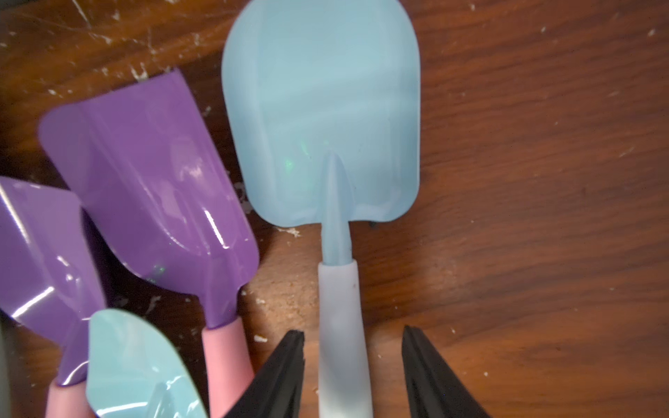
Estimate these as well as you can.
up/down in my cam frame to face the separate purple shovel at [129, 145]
Up from the camera's view.
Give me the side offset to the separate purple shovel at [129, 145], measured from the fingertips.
91 millimeters left or so.
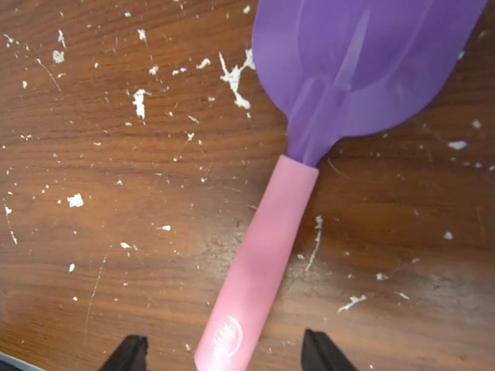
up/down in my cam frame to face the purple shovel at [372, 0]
Up from the camera's view.
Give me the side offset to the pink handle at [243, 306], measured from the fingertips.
9 millimeters right or so.
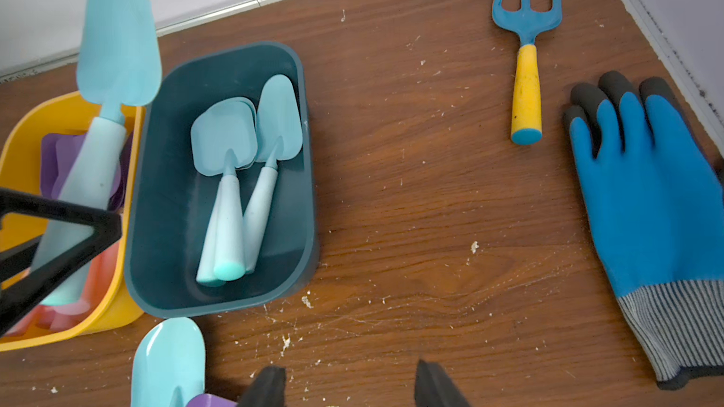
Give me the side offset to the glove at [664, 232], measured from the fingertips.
258 millimeters right or so.
